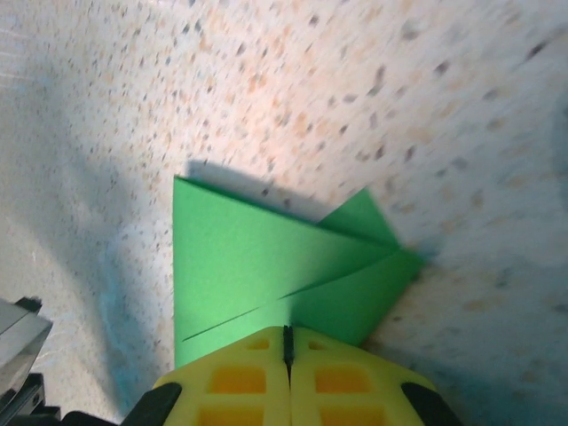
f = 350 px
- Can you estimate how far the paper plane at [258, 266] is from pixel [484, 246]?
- 5.8 cm
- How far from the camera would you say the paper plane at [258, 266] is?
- 9.9 cm
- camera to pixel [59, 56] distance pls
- 19.6 cm
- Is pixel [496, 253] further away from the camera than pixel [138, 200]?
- no
